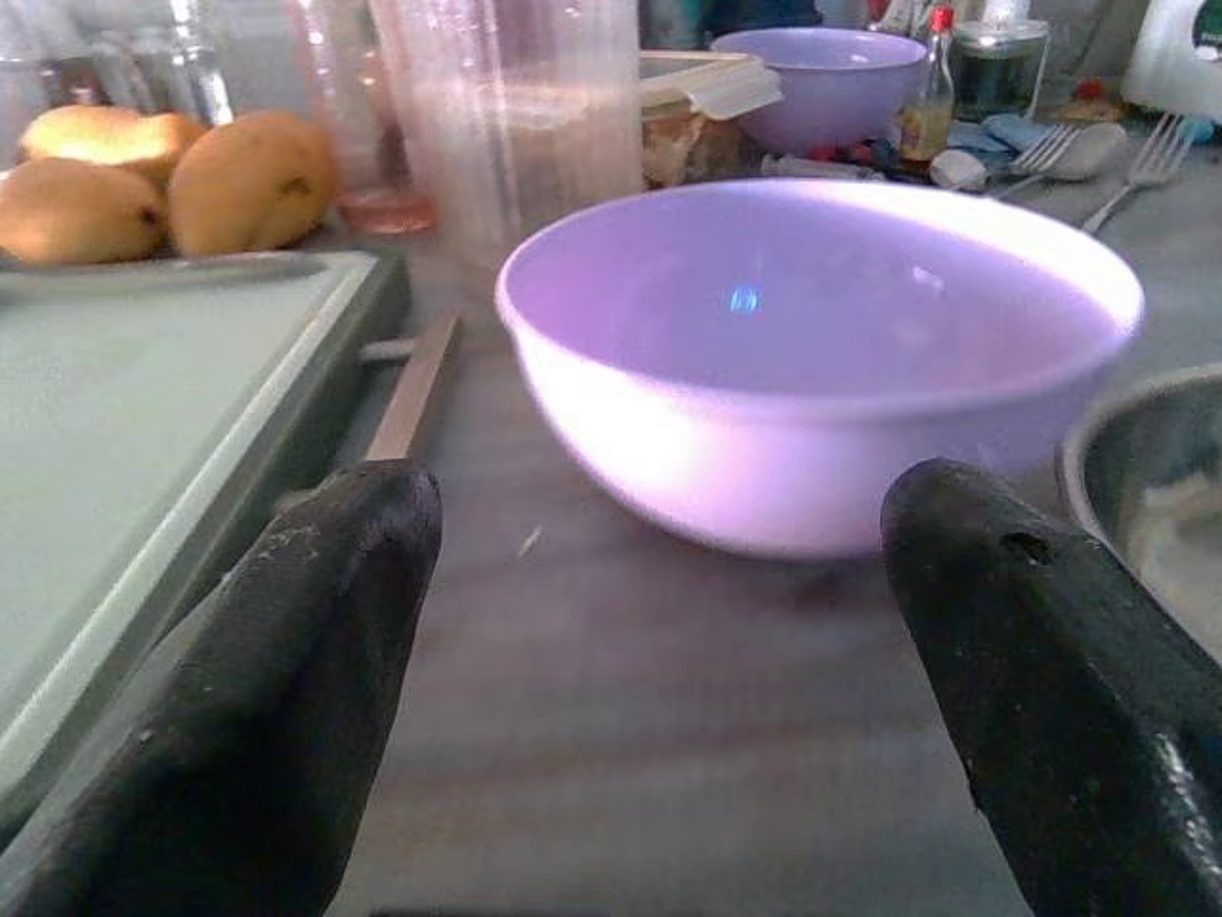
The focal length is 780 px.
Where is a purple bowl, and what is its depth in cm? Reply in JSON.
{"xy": [821, 363], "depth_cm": 22.4}
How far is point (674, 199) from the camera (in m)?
0.23
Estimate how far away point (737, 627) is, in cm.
16.8
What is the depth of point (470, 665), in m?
0.16
